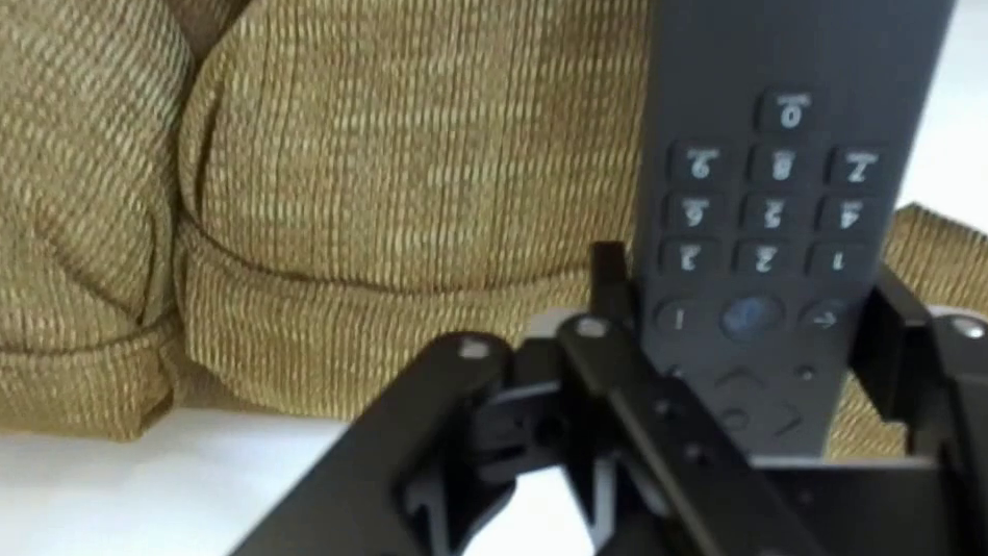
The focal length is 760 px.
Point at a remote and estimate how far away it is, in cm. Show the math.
Position in the image: (784, 143)
Opposite edges: (642, 150), (890, 220)
Apparent span = sqrt((890 - 642)**2 + (220 - 150)**2) = 258 px
Actual span ~ 4.6 cm
Depth = focal length * actual span / apparent span = 760 * 4.6 / 258 = 13.6 cm
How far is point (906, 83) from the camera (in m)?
0.122
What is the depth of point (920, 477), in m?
0.093
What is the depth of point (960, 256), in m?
0.301
